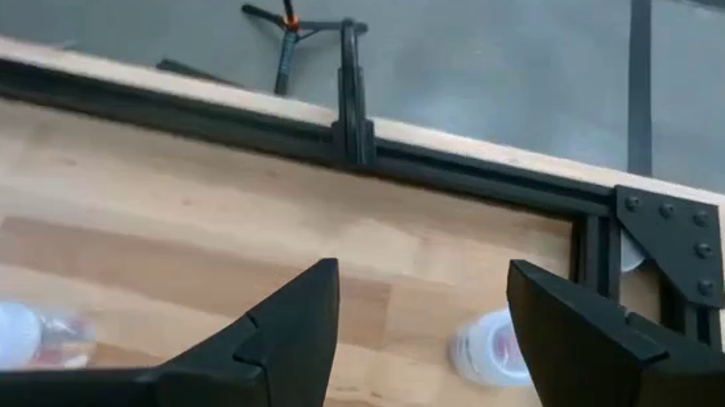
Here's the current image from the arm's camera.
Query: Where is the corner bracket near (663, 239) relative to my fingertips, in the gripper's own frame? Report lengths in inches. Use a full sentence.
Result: In the gripper frame, the offset from the fingertips to the corner bracket near (663, 239) is 5.5 inches to the right, 1.8 inches down and 4.6 inches forward.
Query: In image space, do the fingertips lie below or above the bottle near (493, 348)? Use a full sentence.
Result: In the picture, the fingertips are above the bottle near (493, 348).
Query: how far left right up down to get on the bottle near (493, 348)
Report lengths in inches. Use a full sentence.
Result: For a straight-on approach to the bottle near (493, 348), shift the end effector 1.3 inches to the right and 2.6 inches down.
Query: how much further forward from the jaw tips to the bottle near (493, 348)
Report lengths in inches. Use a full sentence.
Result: Projected onto the approach axis, the distance from the fingertips to the bottle near (493, 348) comes to 2.0 inches.
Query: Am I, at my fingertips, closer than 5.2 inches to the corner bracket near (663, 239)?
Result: no
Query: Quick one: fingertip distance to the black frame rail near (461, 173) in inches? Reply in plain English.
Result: Straight-line range from the fingertips to the black frame rail near (461, 173): 6.1 inches.
